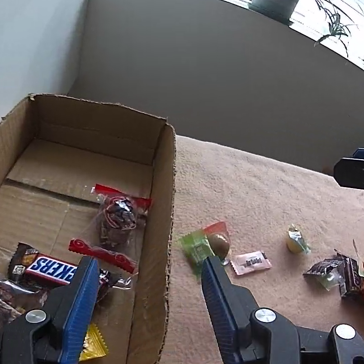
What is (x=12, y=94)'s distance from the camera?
0.306 metres

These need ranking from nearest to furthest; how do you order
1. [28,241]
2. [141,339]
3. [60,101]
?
[141,339]
[28,241]
[60,101]

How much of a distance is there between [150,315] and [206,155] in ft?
0.821

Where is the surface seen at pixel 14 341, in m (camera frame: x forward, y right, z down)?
(0.057, -0.045, 0.044)

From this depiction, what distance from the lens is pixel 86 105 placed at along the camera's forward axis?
28.2 centimetres

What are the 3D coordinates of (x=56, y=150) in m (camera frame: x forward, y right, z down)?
(0.292, -0.141, -0.036)

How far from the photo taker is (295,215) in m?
0.350

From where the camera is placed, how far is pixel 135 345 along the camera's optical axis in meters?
0.162

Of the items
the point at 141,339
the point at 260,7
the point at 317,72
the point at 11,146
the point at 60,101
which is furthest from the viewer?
the point at 317,72

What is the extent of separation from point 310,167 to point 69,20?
958 millimetres

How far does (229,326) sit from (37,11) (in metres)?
0.427

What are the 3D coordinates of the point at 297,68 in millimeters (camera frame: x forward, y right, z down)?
(749, 358, -344)

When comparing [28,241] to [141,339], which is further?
[28,241]

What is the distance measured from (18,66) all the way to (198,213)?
300mm

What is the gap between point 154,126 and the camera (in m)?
0.297

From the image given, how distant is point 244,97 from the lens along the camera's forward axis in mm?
810

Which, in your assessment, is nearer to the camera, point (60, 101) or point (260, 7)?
point (60, 101)

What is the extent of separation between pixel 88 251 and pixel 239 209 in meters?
0.182

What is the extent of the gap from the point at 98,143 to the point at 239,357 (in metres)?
0.284

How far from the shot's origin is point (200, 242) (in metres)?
0.257

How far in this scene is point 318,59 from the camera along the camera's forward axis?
728 mm

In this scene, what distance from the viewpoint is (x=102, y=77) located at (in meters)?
0.730

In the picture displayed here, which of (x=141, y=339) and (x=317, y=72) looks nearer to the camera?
(x=141, y=339)
